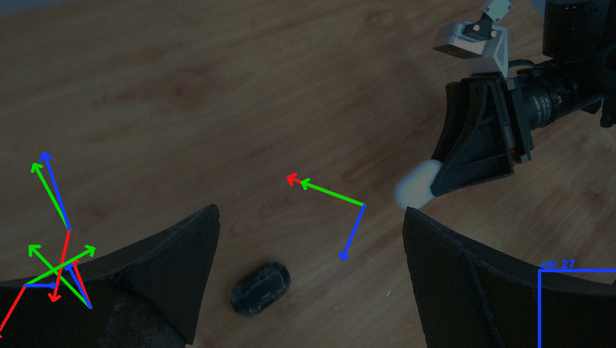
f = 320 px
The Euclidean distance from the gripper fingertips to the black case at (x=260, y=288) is 0.20 m.
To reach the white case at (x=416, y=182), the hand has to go right.
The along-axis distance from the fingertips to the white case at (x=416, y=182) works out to 0.13 m.
